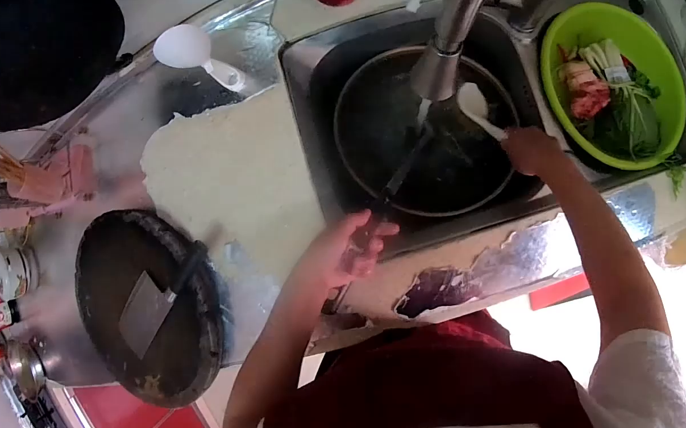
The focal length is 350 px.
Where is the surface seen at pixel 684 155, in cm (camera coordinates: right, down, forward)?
(61.0, -12.0, 40.3)

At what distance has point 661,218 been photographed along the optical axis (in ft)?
1.312

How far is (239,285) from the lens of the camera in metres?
0.549

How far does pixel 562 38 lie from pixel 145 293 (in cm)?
87.1

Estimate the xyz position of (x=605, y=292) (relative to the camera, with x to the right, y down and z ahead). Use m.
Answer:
(0.271, 0.082, 0.284)

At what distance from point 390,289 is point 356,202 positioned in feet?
0.482

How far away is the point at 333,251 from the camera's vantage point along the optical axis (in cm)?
42.5

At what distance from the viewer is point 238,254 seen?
549mm

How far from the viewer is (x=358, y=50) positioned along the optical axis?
0.588 meters

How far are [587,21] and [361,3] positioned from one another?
43.1 centimetres

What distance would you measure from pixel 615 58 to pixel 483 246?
0.439m

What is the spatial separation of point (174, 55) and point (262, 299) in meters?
0.380

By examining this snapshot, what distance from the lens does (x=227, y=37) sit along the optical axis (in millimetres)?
534

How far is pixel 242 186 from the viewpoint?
1.763ft

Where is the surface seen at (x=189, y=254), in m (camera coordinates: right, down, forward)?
(-0.249, 0.061, 0.523)

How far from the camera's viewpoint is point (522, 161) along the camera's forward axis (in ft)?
1.421

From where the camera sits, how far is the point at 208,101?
542 mm
